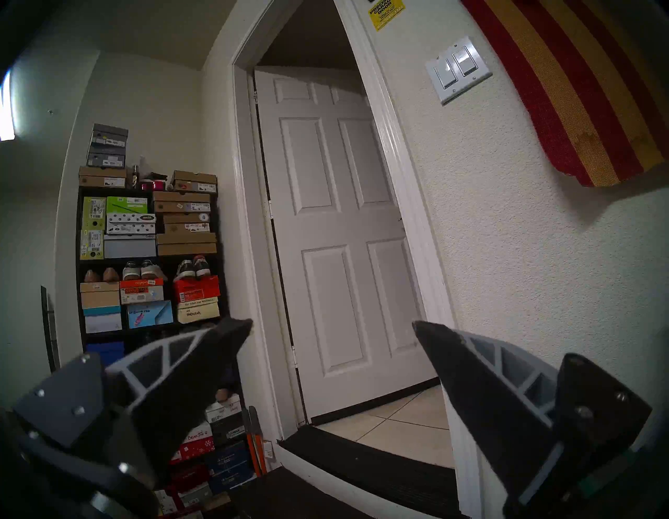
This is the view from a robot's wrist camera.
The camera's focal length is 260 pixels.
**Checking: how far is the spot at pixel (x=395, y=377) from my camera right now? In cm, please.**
123.3 cm.

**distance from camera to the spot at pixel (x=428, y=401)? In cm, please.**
111.4 cm.

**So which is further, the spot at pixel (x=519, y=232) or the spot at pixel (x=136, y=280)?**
The spot at pixel (x=136, y=280).

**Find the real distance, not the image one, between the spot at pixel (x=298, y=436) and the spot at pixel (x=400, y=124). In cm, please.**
122.8 cm.

